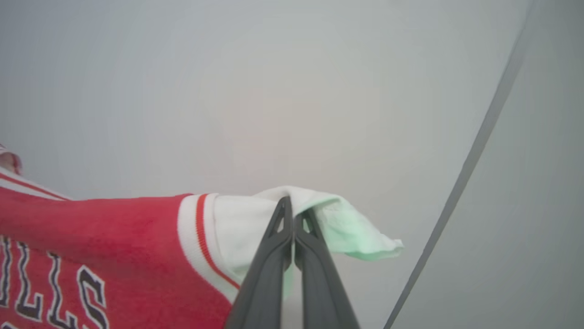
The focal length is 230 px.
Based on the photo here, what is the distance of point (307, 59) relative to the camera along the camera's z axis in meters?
0.332

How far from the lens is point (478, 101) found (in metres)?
0.334

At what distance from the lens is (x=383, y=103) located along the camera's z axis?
0.340 m

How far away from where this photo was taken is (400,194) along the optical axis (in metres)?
0.373

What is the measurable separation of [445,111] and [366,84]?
0.130m

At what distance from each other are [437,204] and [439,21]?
0.936 ft

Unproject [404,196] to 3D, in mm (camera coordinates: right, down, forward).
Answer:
(191, 54, 374)

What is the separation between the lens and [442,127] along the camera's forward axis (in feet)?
1.129

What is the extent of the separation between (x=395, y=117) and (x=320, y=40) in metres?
0.161

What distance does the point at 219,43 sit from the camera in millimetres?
339

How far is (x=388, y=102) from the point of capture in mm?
339

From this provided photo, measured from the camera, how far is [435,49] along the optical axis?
0.317 meters

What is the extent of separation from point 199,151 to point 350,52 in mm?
291

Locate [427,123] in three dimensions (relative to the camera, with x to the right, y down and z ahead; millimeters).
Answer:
(212, -63, 343)

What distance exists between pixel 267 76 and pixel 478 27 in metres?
0.313

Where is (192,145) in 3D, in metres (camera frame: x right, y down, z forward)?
(-0.171, -0.033, 0.389)

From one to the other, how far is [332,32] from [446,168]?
0.282 m

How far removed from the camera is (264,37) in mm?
330
